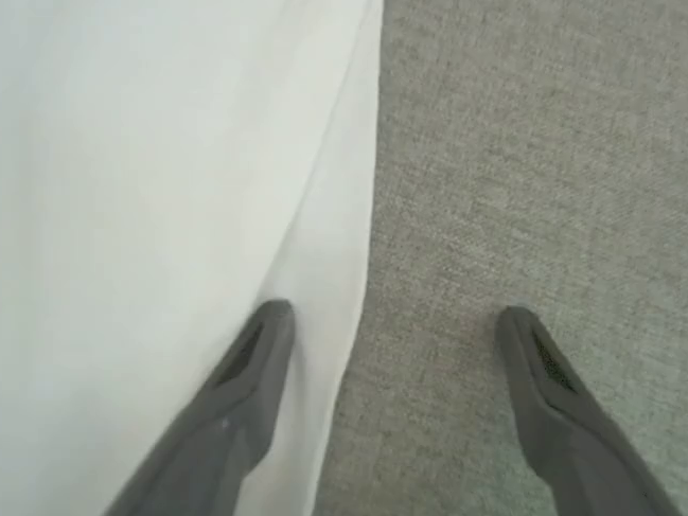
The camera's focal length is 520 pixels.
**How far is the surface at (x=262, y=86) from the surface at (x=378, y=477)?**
83 mm

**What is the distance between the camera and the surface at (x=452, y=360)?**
104 mm

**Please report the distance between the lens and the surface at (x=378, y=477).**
99 mm

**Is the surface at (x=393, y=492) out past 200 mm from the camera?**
no

